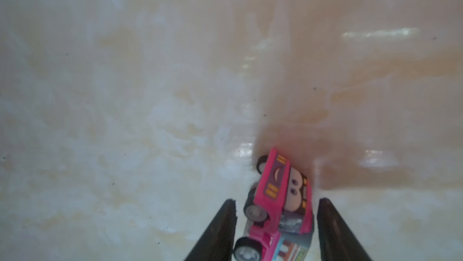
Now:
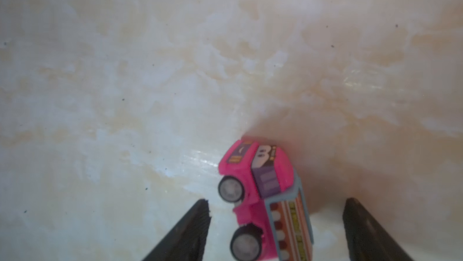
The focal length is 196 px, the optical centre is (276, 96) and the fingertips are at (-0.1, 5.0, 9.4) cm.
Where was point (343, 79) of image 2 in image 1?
[282, 140]
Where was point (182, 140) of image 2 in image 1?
[171, 206]
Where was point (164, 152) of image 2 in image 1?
[161, 216]
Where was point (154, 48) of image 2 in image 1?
[120, 141]
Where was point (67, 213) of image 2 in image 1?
out of view
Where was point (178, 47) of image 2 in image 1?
[138, 137]
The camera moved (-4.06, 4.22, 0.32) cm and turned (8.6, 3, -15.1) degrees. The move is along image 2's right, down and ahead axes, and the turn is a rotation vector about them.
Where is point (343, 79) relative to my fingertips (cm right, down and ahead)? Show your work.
Match in image 1: (282, 140)
Lens distortion: small
Without the rotation = (282, 140) rotated by (-8.6, -3, 15.1) degrees = (256, 171)
Shift in y = 171 − 79 = 92 px
Pixels from centre = 171 − 96 = 75 px
Depth = (focal length × move down − pixels from centre × move ahead) ÷ shift = (196 × 4.22 − 75 × 0.32) ÷ 92 = (827.12 − 24) ÷ 92 = 803.12 ÷ 92 = 8.7 cm
Right of the camera = (x − centre x) × depth ÷ focal length = (343 − 276) × 8.7 ÷ 196 = 3.0 cm
Down from the camera = (y − centre y) × depth ÷ focal length = (79 − 96) × 8.7 ÷ 196 = -0.8 cm
Offset = (right, down, depth) − fingertips = (3.0, -0.8, 8.7) − (-0.1, 5.0, 9.4) = (3.1, -5.8, -0.7) cm
Is that point where the fingertips would close? no
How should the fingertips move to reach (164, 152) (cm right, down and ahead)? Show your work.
Match in image 1: (161, 216)
Lens distortion: small, but non-square pixels can throw off triangulation
Estimated depth ≈ 11.9 cm
Right of the camera ≈ -6.8 cm
Down from the camera ≈ 3.2 cm
Offset = (right, down, depth) − fingertips = (-6.8, 3.2, 11.9) − (-0.1, 5.0, 9.4) = (-6.7, -1.8, 2.5) cm
Is that point where the fingertips would close? no
